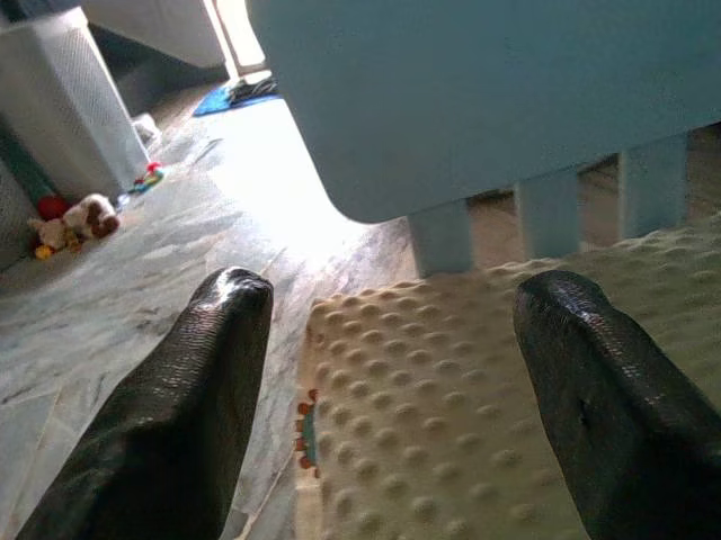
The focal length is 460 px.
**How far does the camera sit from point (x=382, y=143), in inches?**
11.6 inches

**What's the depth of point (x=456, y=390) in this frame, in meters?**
0.242 meters

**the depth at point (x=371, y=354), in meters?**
0.279 meters

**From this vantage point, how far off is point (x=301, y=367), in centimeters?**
29.7 centimeters

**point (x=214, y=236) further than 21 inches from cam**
yep

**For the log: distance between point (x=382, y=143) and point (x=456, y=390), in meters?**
0.158 meters

